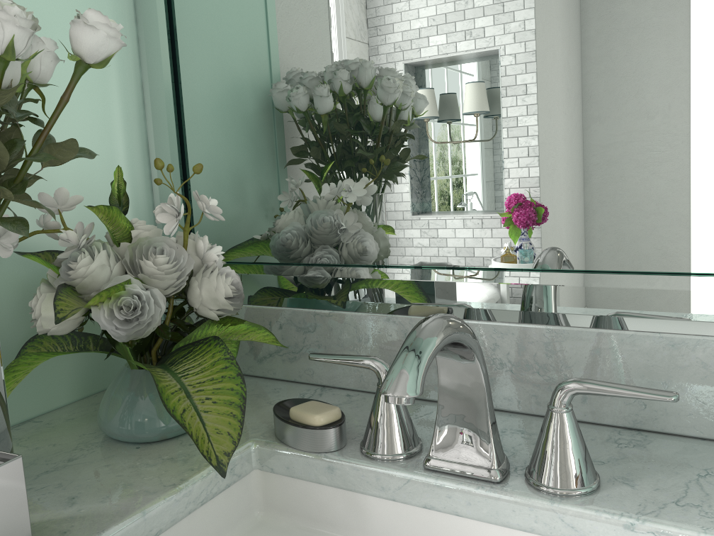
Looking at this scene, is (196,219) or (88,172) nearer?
(88,172)

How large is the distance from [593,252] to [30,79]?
772 mm

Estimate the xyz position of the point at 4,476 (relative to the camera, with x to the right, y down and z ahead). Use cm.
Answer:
(-34, 20, 61)

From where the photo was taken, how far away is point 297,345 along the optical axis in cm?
110

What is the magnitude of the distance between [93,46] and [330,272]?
1.63 feet

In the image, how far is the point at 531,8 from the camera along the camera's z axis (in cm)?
83

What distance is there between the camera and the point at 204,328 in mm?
917

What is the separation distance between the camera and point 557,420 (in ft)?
2.30

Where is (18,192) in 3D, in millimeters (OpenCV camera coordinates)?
(-388, -87, 717)

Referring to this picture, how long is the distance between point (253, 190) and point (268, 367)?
1.05 feet

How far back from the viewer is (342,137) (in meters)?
1.00

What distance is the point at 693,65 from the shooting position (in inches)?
29.5

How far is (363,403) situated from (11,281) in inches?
22.9

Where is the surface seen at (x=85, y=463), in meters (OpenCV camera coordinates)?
(-0.36, 0.26, 0.85)

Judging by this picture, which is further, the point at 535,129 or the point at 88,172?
the point at 88,172

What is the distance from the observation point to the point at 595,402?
0.86 meters

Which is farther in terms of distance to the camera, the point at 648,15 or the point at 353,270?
the point at 353,270

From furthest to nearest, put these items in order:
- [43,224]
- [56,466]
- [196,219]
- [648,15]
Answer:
[196,219], [43,224], [56,466], [648,15]

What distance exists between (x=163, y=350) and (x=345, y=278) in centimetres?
30

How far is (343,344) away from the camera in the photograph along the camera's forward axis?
1.05 metres

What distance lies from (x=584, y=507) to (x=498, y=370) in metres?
0.28

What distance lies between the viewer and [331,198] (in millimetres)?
1033

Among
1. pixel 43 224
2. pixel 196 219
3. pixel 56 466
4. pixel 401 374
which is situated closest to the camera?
pixel 401 374
